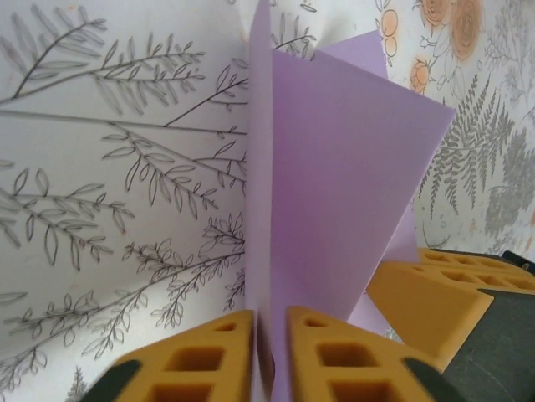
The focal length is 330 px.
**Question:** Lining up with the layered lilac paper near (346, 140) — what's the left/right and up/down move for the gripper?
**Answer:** 2.4 cm to the right, then 4.4 cm up

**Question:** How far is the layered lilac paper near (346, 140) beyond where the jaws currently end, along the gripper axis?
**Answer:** 3.3 cm

